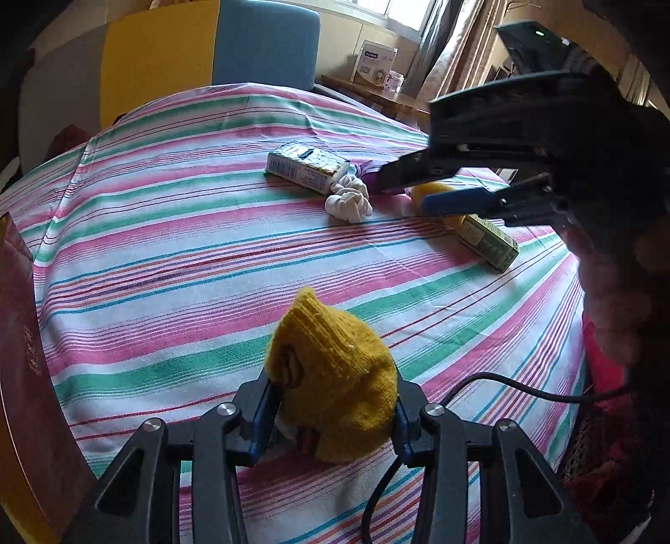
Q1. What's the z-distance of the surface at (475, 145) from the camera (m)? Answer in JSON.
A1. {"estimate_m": 0.079}

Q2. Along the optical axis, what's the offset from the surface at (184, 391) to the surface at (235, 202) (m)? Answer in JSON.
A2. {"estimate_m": 0.097}

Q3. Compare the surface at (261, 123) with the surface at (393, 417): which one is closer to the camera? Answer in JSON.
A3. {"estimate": "surface at (393, 417)"}

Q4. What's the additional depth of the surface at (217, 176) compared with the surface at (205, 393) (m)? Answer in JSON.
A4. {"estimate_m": 0.112}

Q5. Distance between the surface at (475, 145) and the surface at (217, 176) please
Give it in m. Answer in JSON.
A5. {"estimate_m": 0.225}

